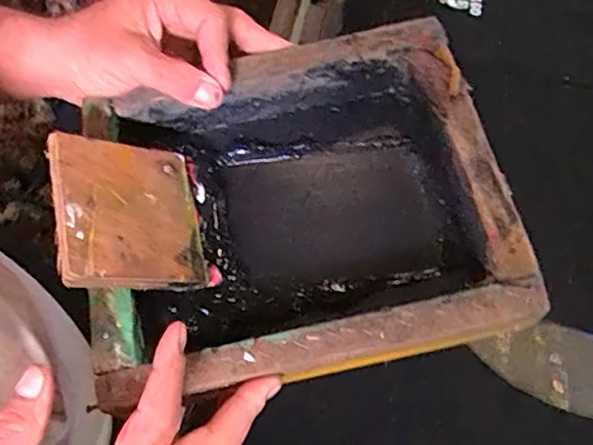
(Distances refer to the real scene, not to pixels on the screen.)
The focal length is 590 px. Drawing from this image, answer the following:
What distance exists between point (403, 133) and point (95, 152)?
0.728ft

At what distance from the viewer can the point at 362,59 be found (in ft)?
1.405

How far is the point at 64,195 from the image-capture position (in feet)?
1.164

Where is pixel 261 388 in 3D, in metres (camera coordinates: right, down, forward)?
(-0.020, 0.096, 0.341)

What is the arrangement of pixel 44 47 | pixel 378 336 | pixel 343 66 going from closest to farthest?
pixel 378 336 < pixel 44 47 < pixel 343 66

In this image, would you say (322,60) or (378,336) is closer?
(378,336)

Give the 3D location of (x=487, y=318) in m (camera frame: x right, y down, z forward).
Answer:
(0.112, 0.057, 0.347)

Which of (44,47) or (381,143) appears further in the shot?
(381,143)

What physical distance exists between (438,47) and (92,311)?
0.975 feet

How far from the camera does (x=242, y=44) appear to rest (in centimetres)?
43.7

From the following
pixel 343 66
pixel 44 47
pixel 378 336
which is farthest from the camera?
pixel 343 66

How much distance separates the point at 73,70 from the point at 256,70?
0.412 feet

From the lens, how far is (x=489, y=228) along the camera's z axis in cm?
36.0

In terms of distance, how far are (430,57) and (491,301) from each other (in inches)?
7.15

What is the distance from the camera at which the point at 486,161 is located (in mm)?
383

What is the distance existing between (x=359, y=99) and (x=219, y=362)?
226 millimetres

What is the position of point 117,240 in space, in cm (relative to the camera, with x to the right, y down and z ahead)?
(-10.9, 1.1, 36.0)

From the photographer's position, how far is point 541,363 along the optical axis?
51.6 centimetres

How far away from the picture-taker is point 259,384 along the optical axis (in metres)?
0.341

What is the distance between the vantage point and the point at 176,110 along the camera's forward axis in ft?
1.432

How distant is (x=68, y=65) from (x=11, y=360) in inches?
7.51

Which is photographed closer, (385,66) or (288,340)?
(288,340)

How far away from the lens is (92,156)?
1.229 feet
